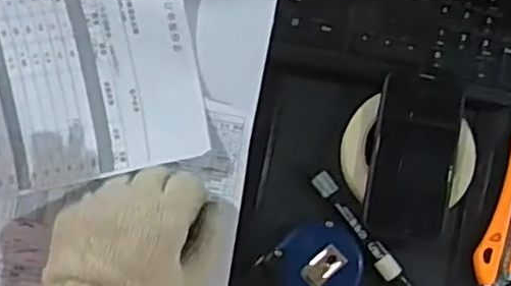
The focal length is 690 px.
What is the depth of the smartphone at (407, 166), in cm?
55.2
